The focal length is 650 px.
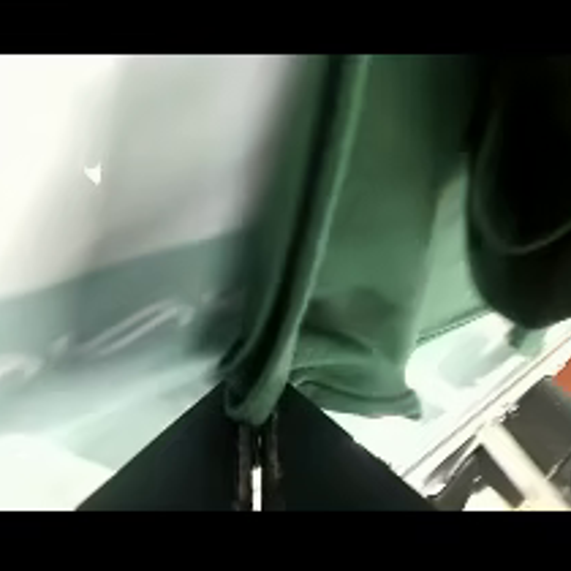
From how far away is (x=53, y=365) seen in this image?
0.401 feet

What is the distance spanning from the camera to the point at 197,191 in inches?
4.67

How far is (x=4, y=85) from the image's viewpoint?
3.22 inches

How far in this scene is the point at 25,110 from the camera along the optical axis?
8.6cm

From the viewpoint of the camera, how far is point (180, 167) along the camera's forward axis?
112 millimetres

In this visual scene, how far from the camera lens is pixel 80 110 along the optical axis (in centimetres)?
9.1

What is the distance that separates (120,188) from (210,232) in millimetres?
27

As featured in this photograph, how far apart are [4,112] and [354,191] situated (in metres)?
0.09

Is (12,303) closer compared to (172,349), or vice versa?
(12,303)

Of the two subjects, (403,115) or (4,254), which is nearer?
(4,254)

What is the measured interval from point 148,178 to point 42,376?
0.146 feet

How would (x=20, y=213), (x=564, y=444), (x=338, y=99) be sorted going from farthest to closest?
1. (x=564, y=444)
2. (x=338, y=99)
3. (x=20, y=213)

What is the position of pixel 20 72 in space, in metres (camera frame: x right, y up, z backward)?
(-0.034, 0.027, -0.082)

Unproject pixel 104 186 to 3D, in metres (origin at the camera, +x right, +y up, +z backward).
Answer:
(-0.029, 0.016, -0.103)

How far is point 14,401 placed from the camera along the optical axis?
0.12 meters

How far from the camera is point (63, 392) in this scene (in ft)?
0.43

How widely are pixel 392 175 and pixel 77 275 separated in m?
0.08

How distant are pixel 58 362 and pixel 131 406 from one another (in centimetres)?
3.2

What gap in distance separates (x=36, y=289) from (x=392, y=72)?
0.262ft

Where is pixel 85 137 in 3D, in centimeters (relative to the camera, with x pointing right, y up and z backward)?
(-2.9, 2.2, -9.5)

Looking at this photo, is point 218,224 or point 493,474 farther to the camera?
point 493,474

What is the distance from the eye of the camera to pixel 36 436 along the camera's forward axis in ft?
0.44

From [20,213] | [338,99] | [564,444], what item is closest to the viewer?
[20,213]
